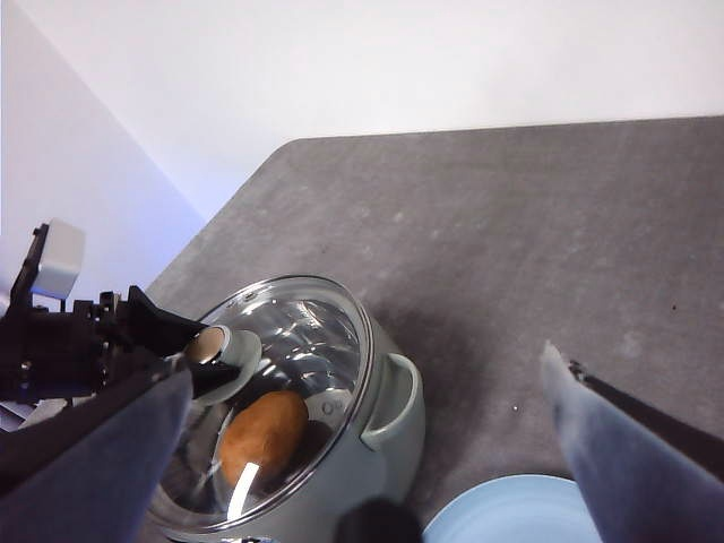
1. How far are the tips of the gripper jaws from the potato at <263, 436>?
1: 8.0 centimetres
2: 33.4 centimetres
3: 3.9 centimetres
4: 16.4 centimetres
2
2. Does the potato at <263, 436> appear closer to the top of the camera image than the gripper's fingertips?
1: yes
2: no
2
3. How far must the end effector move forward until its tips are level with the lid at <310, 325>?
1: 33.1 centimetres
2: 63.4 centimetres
1
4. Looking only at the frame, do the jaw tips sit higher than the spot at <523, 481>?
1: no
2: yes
2
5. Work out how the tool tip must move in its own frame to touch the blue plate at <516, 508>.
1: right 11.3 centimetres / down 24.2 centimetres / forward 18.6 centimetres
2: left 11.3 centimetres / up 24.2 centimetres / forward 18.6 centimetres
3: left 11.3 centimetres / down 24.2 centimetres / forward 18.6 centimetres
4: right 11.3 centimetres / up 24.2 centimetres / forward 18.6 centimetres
1
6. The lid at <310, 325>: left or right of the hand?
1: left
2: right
1
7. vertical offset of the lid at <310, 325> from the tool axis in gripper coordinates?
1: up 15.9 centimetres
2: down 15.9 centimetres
2
